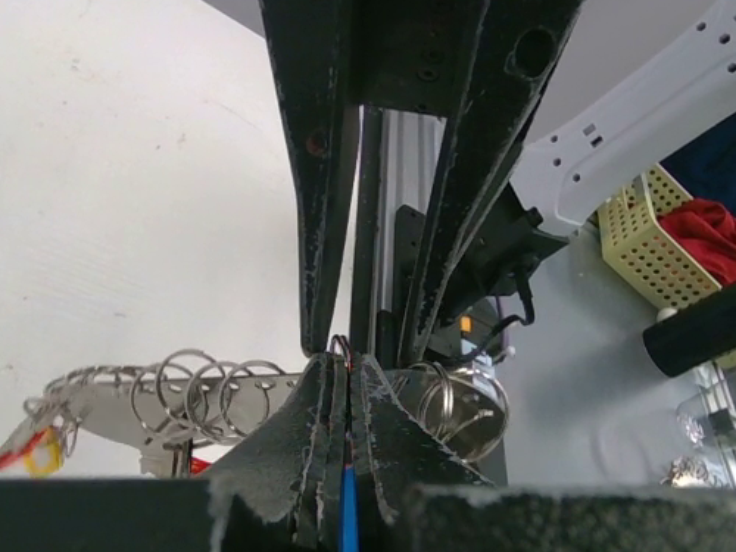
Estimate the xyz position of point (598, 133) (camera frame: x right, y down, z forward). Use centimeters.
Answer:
(15.9, -9.8, 44.4)

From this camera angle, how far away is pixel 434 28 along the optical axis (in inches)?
6.16

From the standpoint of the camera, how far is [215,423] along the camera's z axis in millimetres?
184

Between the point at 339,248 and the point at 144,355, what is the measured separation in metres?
0.269

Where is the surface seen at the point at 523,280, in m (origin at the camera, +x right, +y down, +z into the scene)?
(0.124, 0.004, 0.515)

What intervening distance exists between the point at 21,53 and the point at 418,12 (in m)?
0.413

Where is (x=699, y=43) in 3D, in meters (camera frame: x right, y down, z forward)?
(0.202, -0.141, 0.392)

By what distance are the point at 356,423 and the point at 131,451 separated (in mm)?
295

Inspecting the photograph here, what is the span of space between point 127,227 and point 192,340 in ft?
0.298

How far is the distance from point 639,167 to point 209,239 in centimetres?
31.0

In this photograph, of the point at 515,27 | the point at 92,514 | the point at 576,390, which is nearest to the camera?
the point at 92,514

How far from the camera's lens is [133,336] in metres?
0.392

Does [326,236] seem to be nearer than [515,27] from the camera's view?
No

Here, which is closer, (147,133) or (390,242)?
(147,133)

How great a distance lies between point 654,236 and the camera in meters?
0.828

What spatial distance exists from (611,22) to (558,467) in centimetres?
43.7

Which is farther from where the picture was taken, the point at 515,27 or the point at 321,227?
the point at 321,227

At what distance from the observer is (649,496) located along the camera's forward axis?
0.033 metres

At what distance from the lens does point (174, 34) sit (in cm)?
57.0

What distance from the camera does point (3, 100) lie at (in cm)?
42.6

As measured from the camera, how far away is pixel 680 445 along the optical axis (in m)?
0.730

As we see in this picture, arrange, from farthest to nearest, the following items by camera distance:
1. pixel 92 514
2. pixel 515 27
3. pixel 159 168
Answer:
pixel 159 168 → pixel 515 27 → pixel 92 514

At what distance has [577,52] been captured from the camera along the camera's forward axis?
667mm
